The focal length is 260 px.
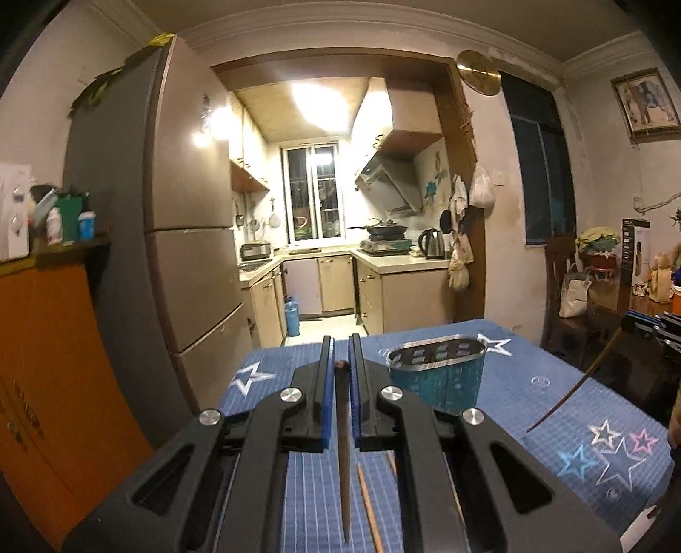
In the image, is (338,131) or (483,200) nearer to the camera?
(483,200)

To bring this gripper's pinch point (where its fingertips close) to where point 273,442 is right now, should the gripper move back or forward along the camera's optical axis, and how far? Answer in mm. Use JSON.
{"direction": "back", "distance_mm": 72}

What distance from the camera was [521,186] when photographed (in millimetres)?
1277

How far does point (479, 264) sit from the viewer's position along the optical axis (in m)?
1.364

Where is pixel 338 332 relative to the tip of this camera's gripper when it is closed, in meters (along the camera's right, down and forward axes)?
(-0.038, 0.484, 2.526)

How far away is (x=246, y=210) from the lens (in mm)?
3125

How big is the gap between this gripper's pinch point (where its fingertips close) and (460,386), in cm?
27.5

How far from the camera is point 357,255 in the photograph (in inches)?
94.86

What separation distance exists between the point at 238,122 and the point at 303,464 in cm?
227.6

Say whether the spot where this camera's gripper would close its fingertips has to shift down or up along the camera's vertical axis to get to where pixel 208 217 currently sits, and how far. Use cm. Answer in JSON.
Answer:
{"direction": "up", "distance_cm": 26.6}

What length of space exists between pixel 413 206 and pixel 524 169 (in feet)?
3.237

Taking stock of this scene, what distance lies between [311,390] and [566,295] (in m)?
1.948

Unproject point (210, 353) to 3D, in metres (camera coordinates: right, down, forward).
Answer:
(-0.438, 0.237, 0.766)

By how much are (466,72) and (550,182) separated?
1019 millimetres

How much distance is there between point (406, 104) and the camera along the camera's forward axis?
1.389 m

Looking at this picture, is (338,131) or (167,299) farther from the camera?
(338,131)

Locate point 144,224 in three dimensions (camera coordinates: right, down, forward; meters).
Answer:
(-0.528, -0.153, 0.541)

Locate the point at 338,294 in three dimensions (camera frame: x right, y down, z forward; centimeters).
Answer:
(-4.8, 14.3, 304.5)

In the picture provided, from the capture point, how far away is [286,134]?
112.22 inches

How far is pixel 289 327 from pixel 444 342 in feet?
7.898

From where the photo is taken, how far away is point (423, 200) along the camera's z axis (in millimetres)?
2074

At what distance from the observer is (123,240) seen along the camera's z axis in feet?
1.800

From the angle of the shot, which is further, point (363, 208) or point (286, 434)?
point (363, 208)

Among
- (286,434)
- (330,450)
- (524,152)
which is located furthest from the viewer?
(524,152)

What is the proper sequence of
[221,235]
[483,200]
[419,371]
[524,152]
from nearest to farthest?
[419,371] < [221,235] < [483,200] < [524,152]

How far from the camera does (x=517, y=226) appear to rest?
1319 millimetres

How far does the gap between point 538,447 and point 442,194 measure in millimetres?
1758
